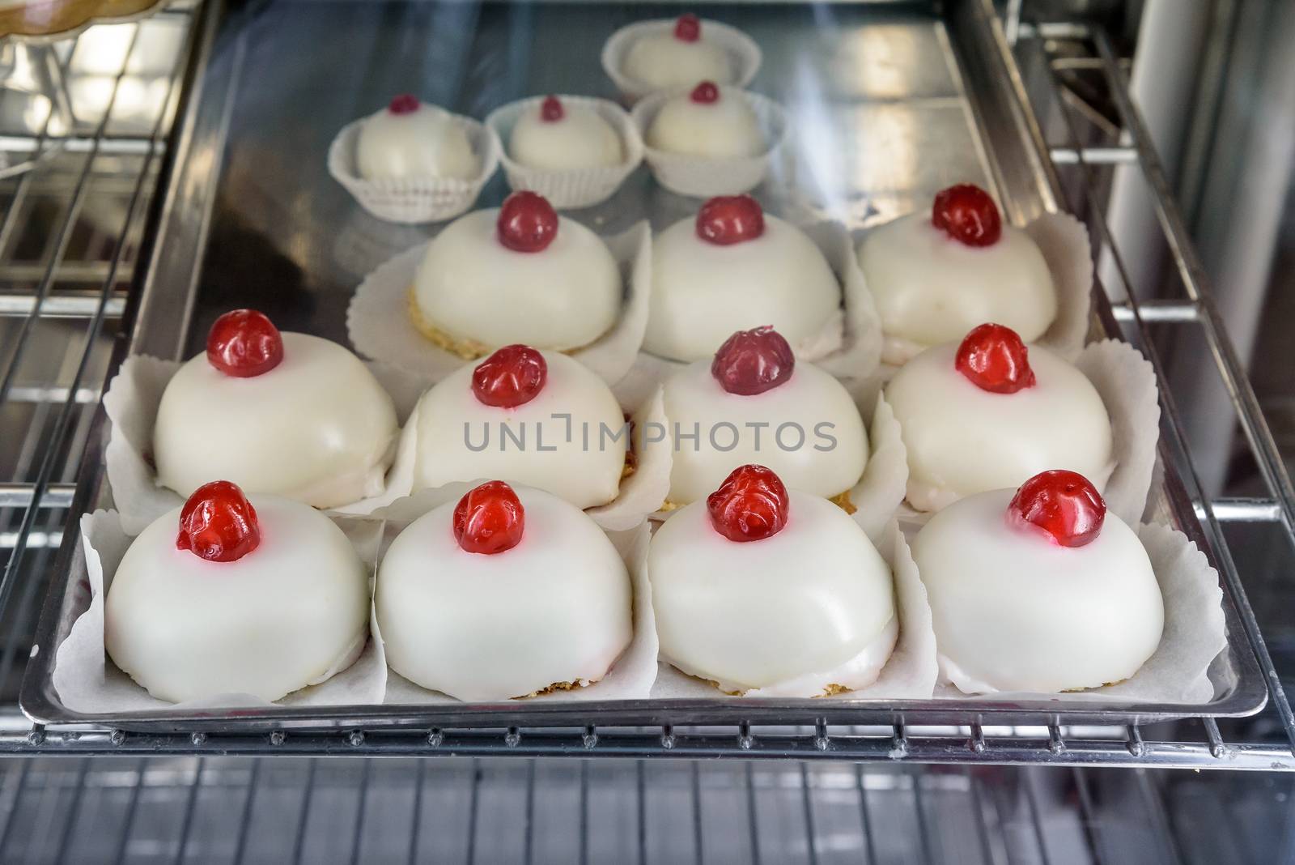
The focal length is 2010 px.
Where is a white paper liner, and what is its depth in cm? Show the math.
Pixel: (123, 694)
Edges: (69, 635), (382, 650)
Size in the image = √((382 - 69)² + (650 - 635)²) = 313 px
Real size ≈ 8.4 cm
Distance = focal length · real size / size in the image = 2010 · 8.4 / 313 = 53.9 cm
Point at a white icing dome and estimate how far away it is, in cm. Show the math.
Pixel: (239, 609)
Edges: (107, 629), (368, 588)
Size in the image = √((368 - 107)² + (629 - 588)²) = 264 px
Real size ≈ 7.0 cm
Distance = focal length · real size / size in the image = 2010 · 7.0 / 264 = 53.3 cm
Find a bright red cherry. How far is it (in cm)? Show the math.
Pixel: (1061, 506)
Edges: (1016, 492), (1102, 521)
Size in the image = √((1102 - 1016)² + (521 - 492)²) = 91 px
Real size ≈ 2.4 cm
Distance = focal length · real size / size in the image = 2010 · 2.4 / 91 = 53.0 cm
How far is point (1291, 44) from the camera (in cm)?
70.6
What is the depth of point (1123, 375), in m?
0.622
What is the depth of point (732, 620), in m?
0.535
